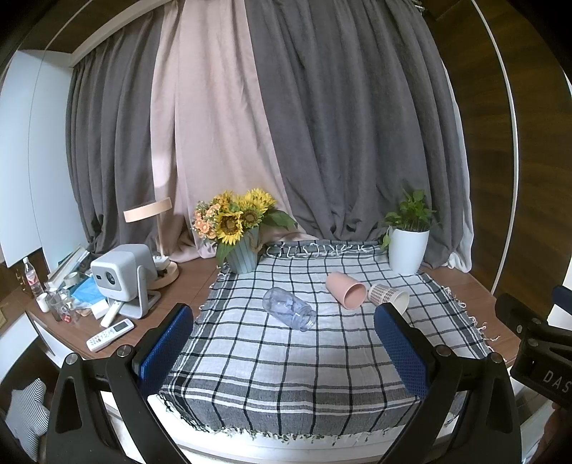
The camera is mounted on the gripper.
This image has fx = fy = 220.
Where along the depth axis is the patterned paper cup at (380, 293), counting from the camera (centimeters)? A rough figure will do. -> 50 cm
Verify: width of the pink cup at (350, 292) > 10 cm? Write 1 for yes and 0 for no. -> 0
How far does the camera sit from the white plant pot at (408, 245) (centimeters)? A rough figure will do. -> 60 cm
